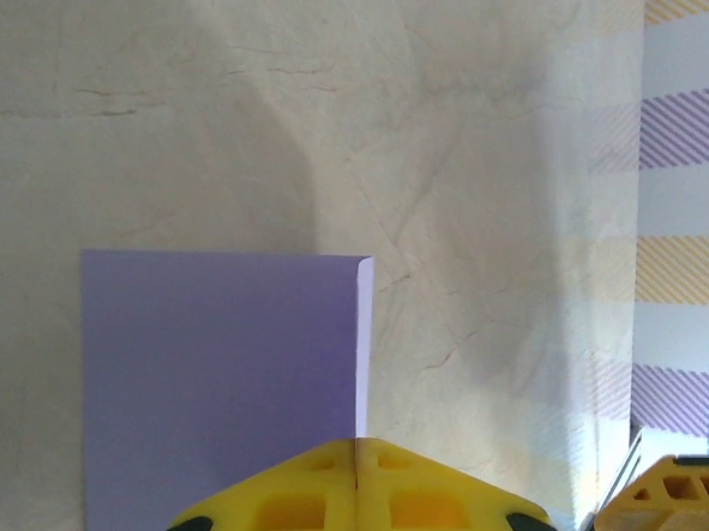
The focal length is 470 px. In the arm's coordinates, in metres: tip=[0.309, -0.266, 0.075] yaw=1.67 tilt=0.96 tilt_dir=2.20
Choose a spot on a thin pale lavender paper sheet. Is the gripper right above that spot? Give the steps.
Thin pale lavender paper sheet: pixel (168, 333)
Where the gripper would land: (210, 417)
Offset right in the image ≈ -0.011 m
Offset up in the image ≈ 0.023 m
Image right, in the arm's axes = (cos(yaw), sin(yaw)) = (cos(1.67), sin(1.67)) = (-0.099, 0.995)
Image up, in the arm's axes = (-sin(yaw), cos(yaw)) = (-0.995, -0.099)
Move = offset right · image right + offset up · image up = -0.011 · (-0.099, 0.995) + 0.023 · (-0.995, -0.099) = (-0.022, -0.013) m
New position = tip + move = (0.309, -0.266) + (-0.022, -0.013) = (0.287, -0.279) m
Distance to move = √((-0.022)² + (-0.013)²) = 0.026 m
Lined up (within 0.02 m)? 0.026 ≥ 0.02, so no
